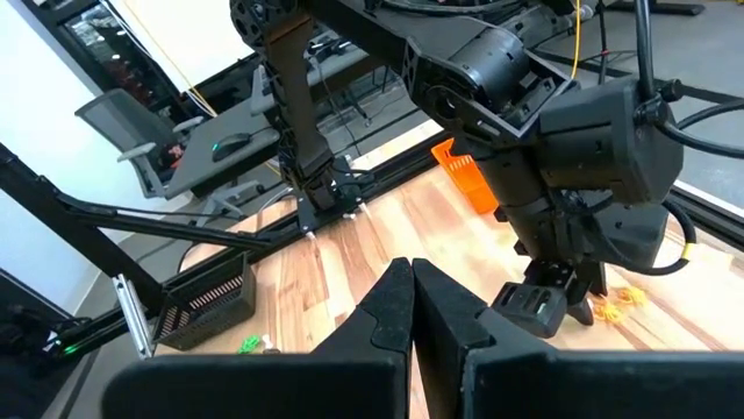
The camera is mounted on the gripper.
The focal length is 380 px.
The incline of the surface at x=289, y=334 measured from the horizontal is 0 deg.
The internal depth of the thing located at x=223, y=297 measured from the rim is 3.9 cm.
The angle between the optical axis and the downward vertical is 57 deg.
